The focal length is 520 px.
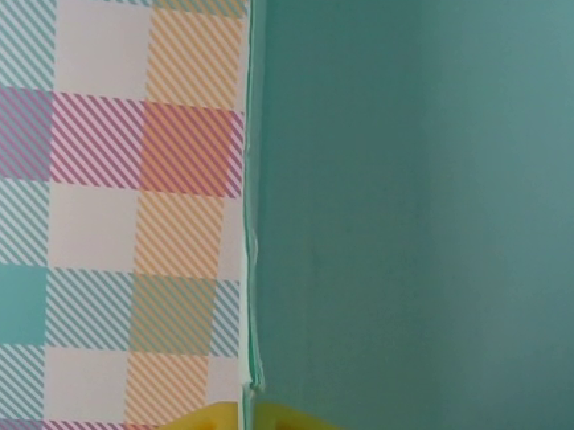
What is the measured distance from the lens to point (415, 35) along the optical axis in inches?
5.93

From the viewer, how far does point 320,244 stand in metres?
0.134

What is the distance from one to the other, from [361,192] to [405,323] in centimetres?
3.6

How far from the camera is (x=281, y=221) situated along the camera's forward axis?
0.437ft

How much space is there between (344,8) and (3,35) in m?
0.442

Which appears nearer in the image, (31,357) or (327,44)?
(327,44)

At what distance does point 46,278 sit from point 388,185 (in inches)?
18.45

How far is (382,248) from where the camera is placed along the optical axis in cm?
13.8

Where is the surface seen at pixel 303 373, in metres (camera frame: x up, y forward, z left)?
(-0.039, 0.128, -0.004)

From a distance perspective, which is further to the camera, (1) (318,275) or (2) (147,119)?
(2) (147,119)

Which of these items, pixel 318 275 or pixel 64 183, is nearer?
pixel 318 275

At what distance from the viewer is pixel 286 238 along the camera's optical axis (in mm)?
133

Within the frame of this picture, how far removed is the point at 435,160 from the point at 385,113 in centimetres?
1.9

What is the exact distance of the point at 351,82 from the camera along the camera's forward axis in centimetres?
14.4

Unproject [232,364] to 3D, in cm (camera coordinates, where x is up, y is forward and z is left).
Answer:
(-16.5, 56.6, 6.1)

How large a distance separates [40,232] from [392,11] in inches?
18.00

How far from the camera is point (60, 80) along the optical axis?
485 mm

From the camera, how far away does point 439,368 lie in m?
0.138

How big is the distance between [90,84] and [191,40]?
0.106 metres

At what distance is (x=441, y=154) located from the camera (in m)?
0.146

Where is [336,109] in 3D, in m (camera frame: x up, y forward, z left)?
(0.028, 0.142, -0.013)
